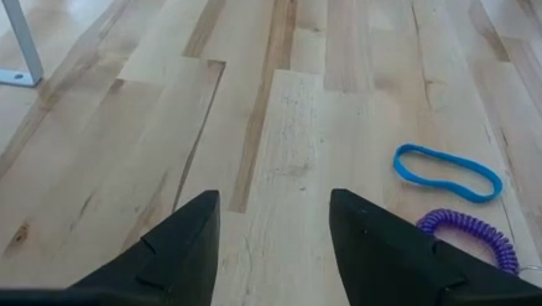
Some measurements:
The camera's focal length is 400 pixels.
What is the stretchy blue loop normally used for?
Holding things together

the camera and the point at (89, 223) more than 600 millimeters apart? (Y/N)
N

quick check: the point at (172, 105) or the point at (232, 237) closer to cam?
point at (232, 237)

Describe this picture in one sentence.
Two black gripper fingers reach over a pale wooden surface, with a blue rubber band and a purple spiral coil on the right and part of a metal bracket at the top left.

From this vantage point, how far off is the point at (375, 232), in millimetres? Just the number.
82

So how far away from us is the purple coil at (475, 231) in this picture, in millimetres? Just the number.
256

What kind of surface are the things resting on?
They are resting on a light wooden surface made of joined strips.

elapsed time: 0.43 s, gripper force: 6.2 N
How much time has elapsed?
The elapsed time is 0.43 s.

